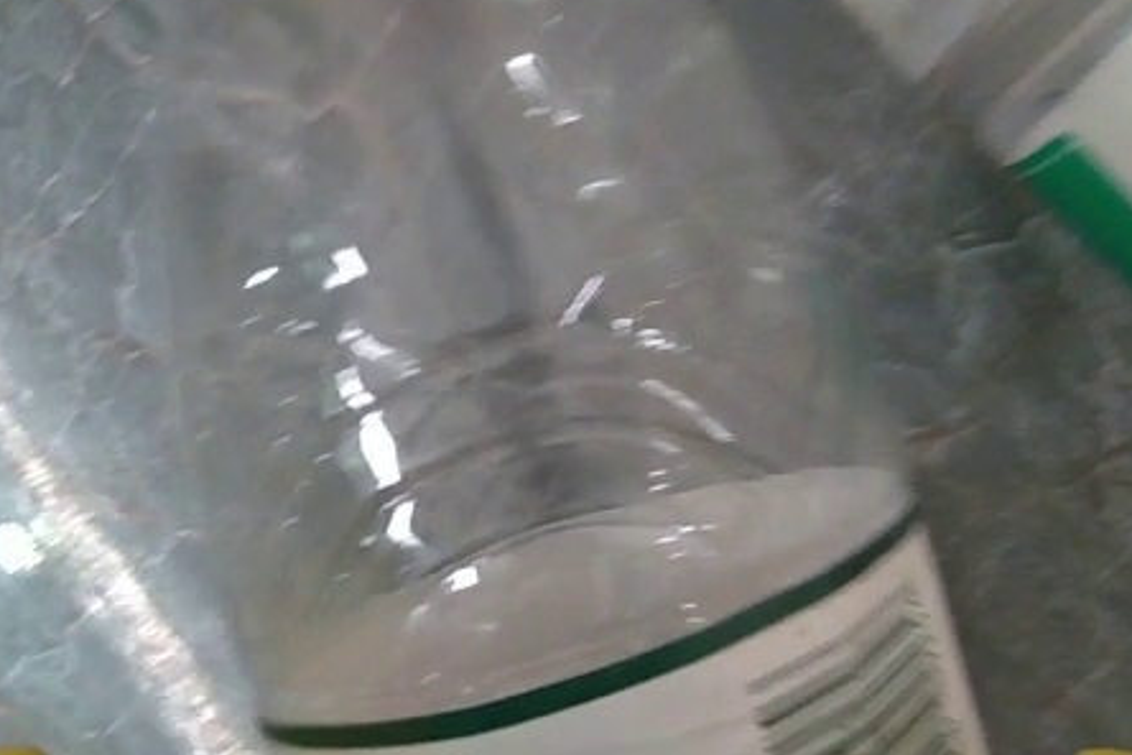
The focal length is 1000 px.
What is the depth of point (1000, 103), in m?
0.092
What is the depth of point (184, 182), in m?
0.130
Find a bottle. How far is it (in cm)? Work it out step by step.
Pixel: (597, 373)
Edges: (213, 553), (856, 363)
Size in pixels = sqrt((856 - 213)^2 + (553 - 363)^2) = 670 px
Actual size: about 8.9 cm
Distance from the camera = focal length * actual size / size in pixels = 1000 * 8.9 / 670 = 13.3 cm
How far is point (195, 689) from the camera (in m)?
0.136
